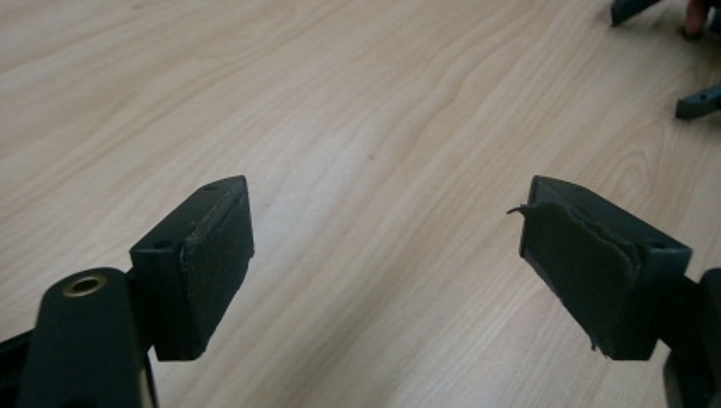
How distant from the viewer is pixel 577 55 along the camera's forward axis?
0.911 ft

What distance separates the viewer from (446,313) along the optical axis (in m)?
0.172

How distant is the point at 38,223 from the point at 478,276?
0.208m

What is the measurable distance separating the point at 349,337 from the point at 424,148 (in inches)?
4.45

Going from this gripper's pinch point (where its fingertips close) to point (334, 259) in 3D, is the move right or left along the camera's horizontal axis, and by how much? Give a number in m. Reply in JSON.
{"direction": "left", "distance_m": 0.023}

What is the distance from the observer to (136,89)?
0.687 feet

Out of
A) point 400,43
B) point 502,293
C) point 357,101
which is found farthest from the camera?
point 400,43

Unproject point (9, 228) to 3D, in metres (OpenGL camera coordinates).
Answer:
(-0.157, -0.011, -0.164)

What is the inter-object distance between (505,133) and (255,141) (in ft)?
0.493

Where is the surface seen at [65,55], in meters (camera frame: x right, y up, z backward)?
(-0.173, 0.087, -0.214)

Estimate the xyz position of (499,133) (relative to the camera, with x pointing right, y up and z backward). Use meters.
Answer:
(0.086, 0.044, -0.228)

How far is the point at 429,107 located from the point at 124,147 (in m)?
0.173

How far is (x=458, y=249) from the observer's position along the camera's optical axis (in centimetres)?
18.8

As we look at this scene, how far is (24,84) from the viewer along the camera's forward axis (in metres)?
0.201

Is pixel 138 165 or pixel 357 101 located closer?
pixel 138 165

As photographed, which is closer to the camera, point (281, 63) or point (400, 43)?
point (281, 63)

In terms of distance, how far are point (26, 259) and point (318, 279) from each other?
0.127m

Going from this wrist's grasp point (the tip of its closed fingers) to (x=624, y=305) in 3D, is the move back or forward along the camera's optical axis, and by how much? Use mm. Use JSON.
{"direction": "back", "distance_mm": 41}

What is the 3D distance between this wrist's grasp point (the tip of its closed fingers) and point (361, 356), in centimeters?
8.0

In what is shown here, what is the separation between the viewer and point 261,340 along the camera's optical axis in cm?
15.6

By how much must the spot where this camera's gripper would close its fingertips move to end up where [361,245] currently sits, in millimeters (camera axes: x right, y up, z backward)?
(-10, -18, -71)

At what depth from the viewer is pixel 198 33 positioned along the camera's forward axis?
237mm

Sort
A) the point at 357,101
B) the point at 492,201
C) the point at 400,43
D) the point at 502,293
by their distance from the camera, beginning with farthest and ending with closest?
the point at 400,43
the point at 357,101
the point at 492,201
the point at 502,293

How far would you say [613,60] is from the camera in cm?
28.1

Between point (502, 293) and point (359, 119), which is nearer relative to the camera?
point (502, 293)

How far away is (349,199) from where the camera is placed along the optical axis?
0.193 meters

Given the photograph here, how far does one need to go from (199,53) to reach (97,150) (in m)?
0.085
